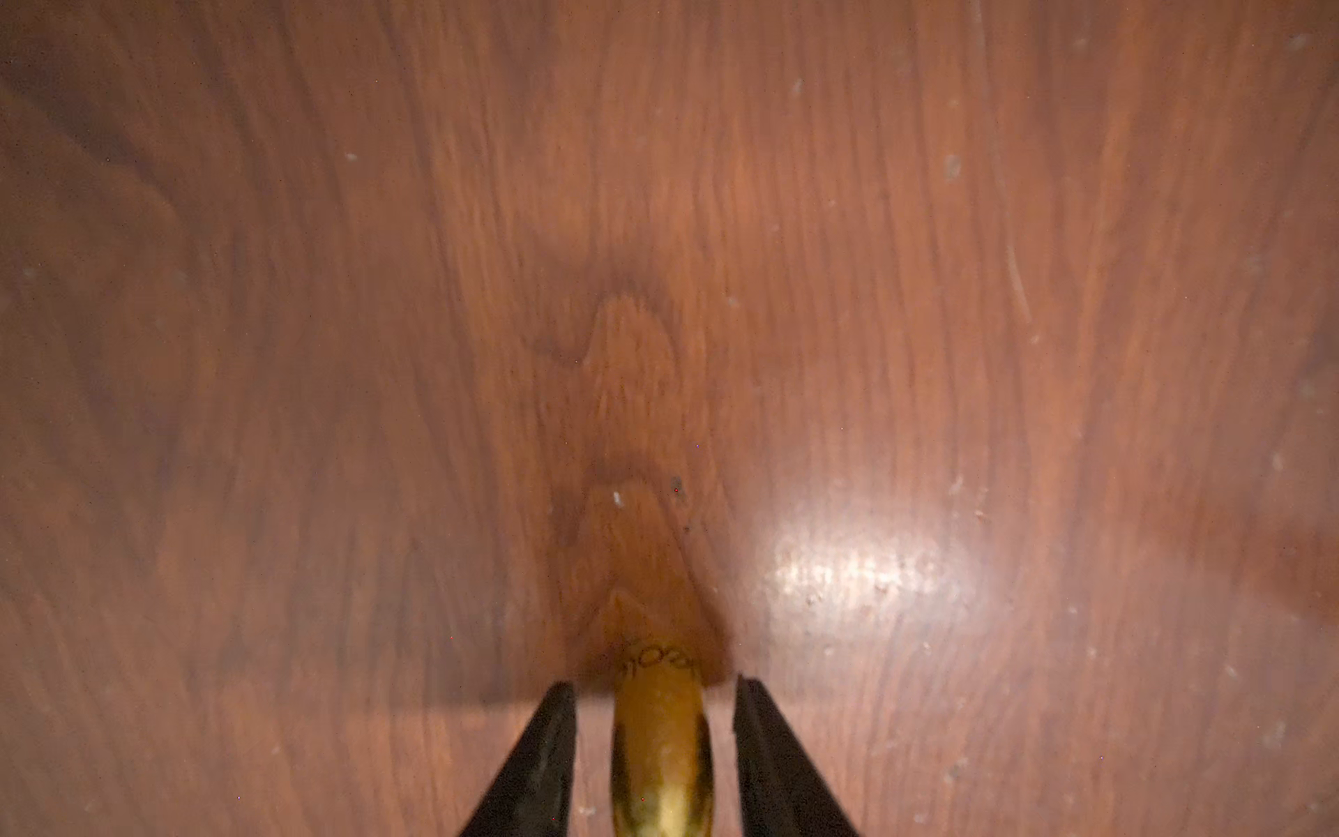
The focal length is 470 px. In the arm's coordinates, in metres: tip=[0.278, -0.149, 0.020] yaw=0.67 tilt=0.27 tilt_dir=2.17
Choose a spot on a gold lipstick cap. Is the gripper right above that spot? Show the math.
Gold lipstick cap: at (660, 731)
Spot straight below the gripper: (660, 696)
Error right in the image ≈ -0.001 m
Error up in the image ≈ 0.003 m
Image right, in the arm's axes = (cos(yaw), sin(yaw)) = (cos(0.67), sin(0.67)) = (0.784, 0.621)
Image up, in the arm's axes = (-sin(yaw), cos(yaw)) = (-0.621, 0.784)
Move = error right × image right + error up × image up = -0.001 × (0.784, 0.621) + 0.003 × (-0.621, 0.784) = (-0.003, 0.002) m
Target = tip + move = (0.278, -0.149) + (-0.003, 0.002) = (0.275, -0.147) m
Distance to move = √((-0.003)² + 0.002²) = 0.004 m
Lined up (within 0.02 m)? 0.004 < 0.02, so yes
